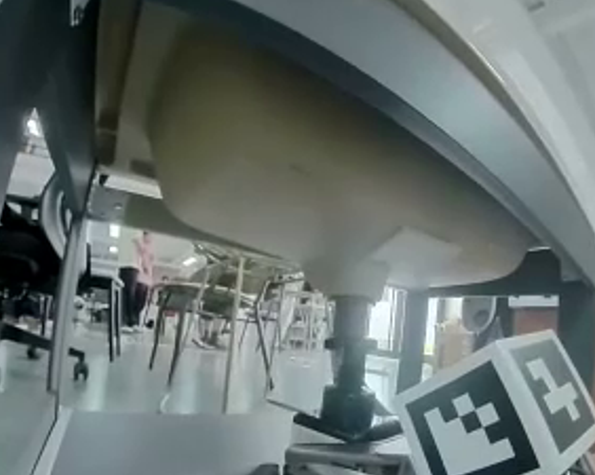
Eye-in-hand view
Q: distance from camera to the point at (486, 79)? No need to be exact.
A: 205 millimetres
Q: Would the point at (372, 64) be farther from the viewpoint than the point at (146, 127)?
A: No
Q: depth from camera for the point at (182, 174)
No need to be exact.
A: 253 millimetres
Q: If I'm looking through this camera, how far away is the point at (562, 176)? No need to be exact.
A: 289 millimetres
Q: distance camera the point at (304, 231)
No need to be exact.
A: 293 millimetres
Q: What depth would a depth sensor at the camera report for the point at (262, 243)? No need to be exact.
A: 331 millimetres
Q: Can you measure the point at (486, 79) to the point at (304, 231)? No need to be exact.
A: 187 millimetres
